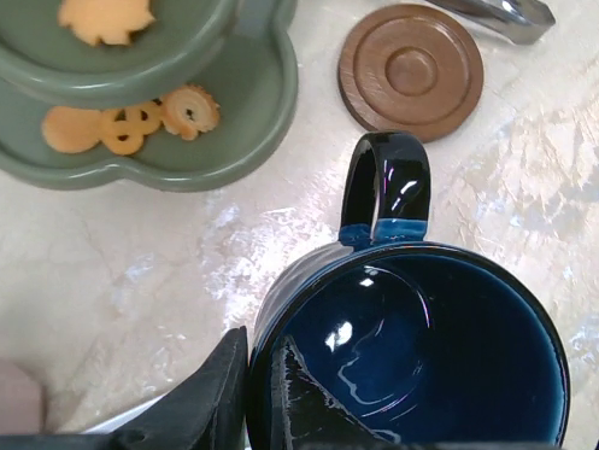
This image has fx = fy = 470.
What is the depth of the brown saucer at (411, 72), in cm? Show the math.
Physical span ~ 10.8 cm
Opposite edges: (341, 56), (482, 85)
Span in pixels = sqrt((482 - 341)**2 + (85 - 56)**2) = 144 px
Distance = focal length * physical span / span in pixels = 470 * 10.8 / 144 = 35.2 cm
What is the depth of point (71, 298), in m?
0.33
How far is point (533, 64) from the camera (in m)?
0.37
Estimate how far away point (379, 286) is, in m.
0.18
